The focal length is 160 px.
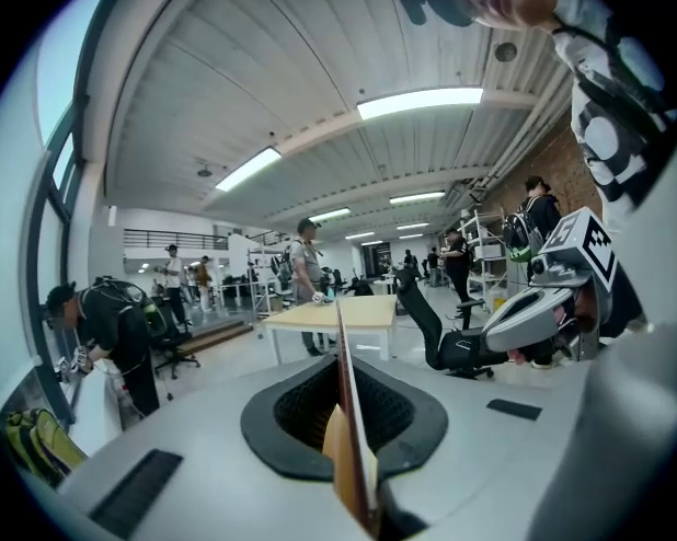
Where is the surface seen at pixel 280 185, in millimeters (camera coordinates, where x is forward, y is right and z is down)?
(2934, -1109, -1653)

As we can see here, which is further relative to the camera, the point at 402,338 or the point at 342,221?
the point at 342,221

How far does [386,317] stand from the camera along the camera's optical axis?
1.035 meters

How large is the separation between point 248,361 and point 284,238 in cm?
429.5

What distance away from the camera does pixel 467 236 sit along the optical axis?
3.516 metres

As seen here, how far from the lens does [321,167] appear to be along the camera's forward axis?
8.383 ft

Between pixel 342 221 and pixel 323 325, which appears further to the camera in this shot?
pixel 342 221

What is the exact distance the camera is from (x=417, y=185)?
10.067 ft

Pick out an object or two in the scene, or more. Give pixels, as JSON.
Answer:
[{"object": "stand", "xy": [347, 414]}]

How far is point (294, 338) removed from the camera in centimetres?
261.5

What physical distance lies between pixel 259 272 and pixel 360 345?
10.568 ft

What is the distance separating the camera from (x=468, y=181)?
117.40 inches

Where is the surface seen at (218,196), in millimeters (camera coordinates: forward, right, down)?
(2548, -2213, -1387)

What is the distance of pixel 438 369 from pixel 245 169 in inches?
113.04

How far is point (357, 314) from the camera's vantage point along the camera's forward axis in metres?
1.168

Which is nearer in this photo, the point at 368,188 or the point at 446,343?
the point at 446,343

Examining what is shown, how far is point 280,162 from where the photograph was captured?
7.448ft

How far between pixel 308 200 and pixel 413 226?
10.551ft
